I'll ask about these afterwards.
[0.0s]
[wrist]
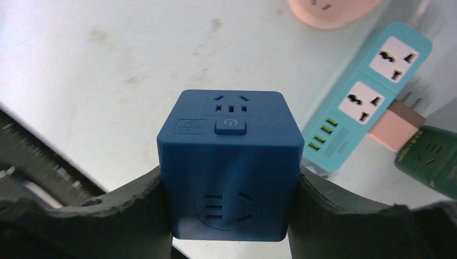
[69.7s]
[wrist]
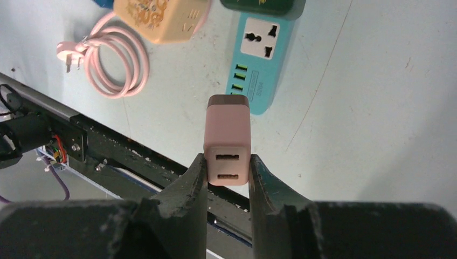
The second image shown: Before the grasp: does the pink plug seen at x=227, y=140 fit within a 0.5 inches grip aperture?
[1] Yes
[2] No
[2]
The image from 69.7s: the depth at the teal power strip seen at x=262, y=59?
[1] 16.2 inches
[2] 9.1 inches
[2]
